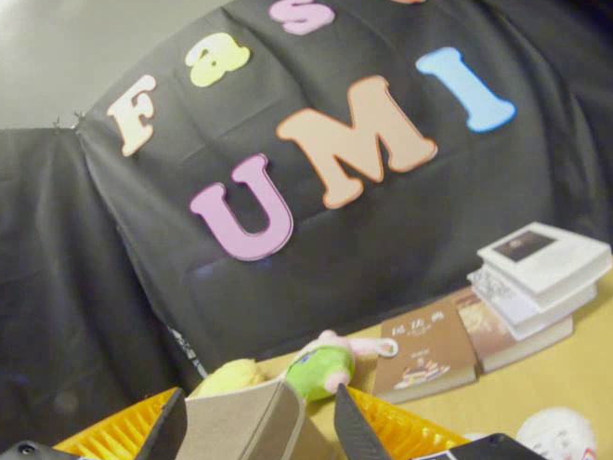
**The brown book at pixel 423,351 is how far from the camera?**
45.9 cm

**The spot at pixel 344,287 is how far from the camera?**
88.4 cm

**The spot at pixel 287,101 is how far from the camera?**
87.3 cm

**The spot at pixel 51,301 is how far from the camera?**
67.6 cm

